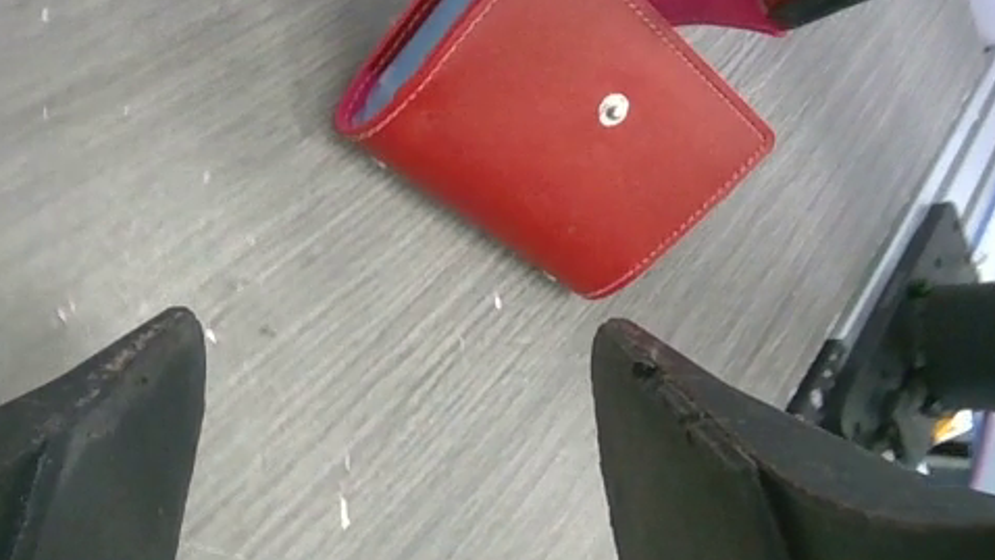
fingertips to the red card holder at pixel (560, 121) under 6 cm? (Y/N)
N

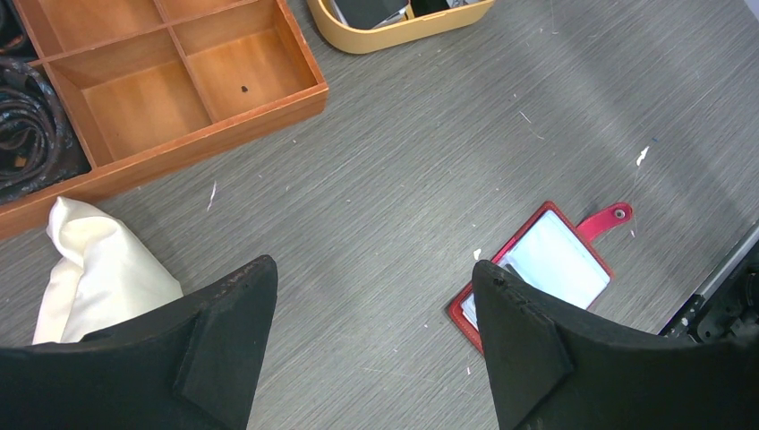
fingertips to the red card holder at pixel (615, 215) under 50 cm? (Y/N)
Y

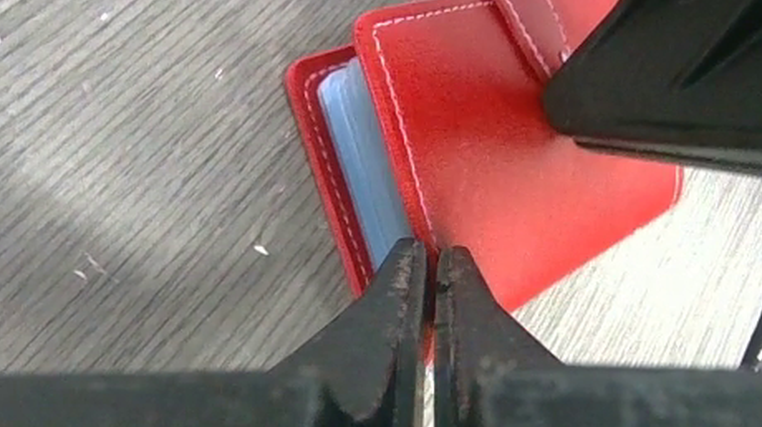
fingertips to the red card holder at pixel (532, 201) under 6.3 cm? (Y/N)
Y

